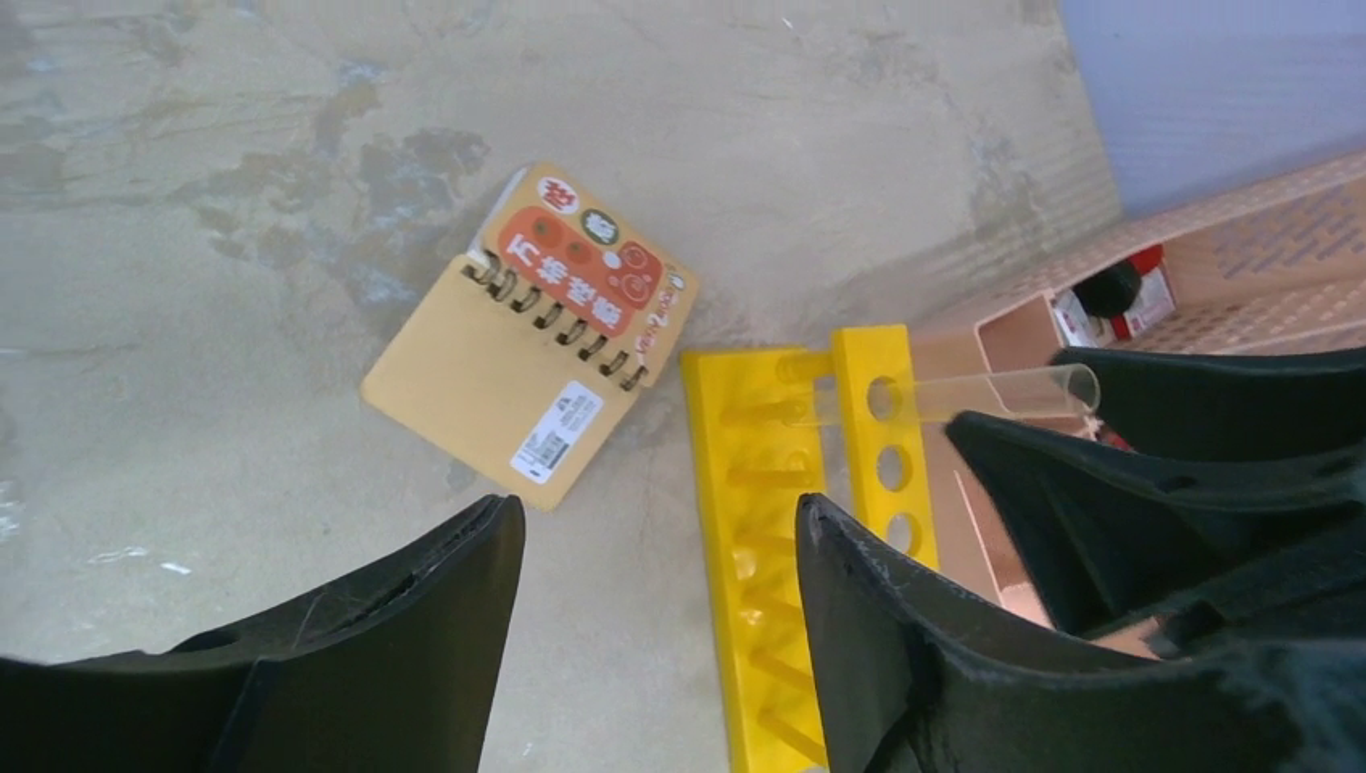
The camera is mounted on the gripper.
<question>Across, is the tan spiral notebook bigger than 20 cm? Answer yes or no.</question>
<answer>no</answer>
